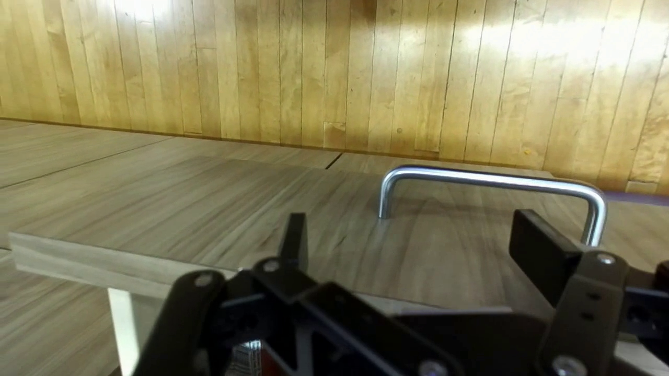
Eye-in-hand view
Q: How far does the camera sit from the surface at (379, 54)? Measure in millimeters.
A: Roughly 875 millimeters.
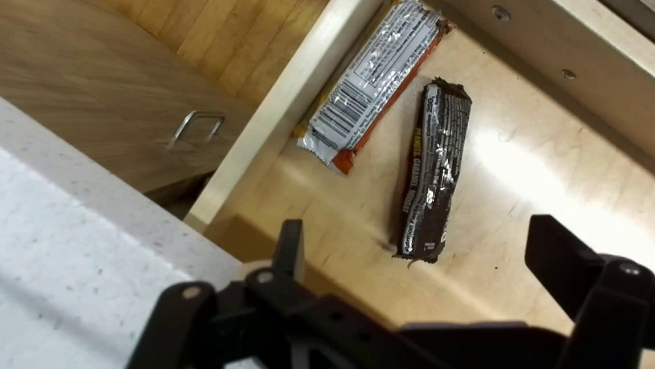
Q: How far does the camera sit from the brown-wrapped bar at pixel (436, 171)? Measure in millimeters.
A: Roughly 270 millimeters.
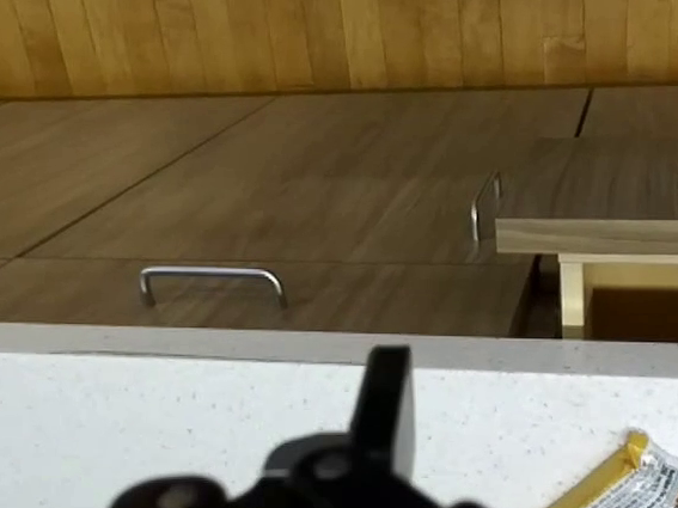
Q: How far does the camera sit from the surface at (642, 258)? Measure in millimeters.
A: Roughly 439 millimeters.
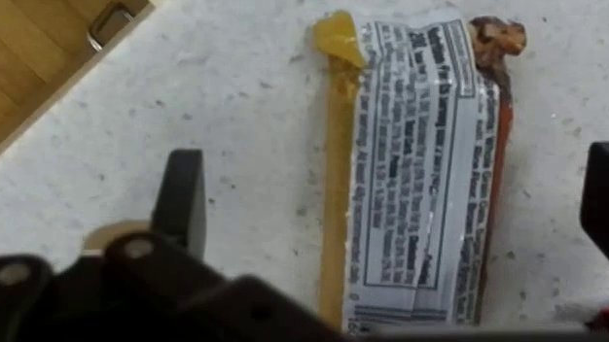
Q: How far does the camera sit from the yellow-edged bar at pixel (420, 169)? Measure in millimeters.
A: Roughly 170 millimeters.
